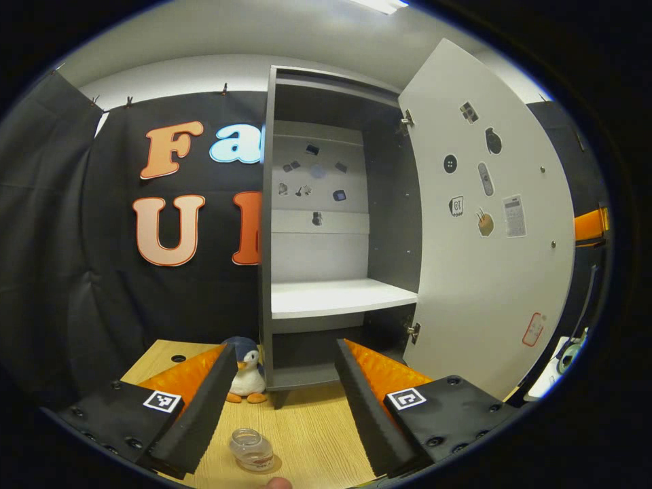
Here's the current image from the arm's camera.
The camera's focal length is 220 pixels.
Q1. Any idea how far the grey cabinet at [324, 299] is from the plush penguin at [246, 373]?
A1. 31.0 cm.

Q2. Which is closer: the spot at pixel [189, 280], the plush penguin at [246, 373]?
A2. The plush penguin at [246, 373].

Q3. The spot at pixel [445, 137] and the spot at pixel [242, 91]: distance?
A3. 105.1 cm.

Q4. I'm wondering how far the spot at pixel [289, 128] is from the spot at pixel [189, 280].
A4. 76.5 cm.

Q5. Q: distance between the spot at pixel [390, 298] and the spot at pixel [275, 134]?
A5. 67.0 cm.

Q6. Which is the far one, the spot at pixel [220, 163] or the spot at pixel [390, 298]?
A6. The spot at pixel [220, 163].

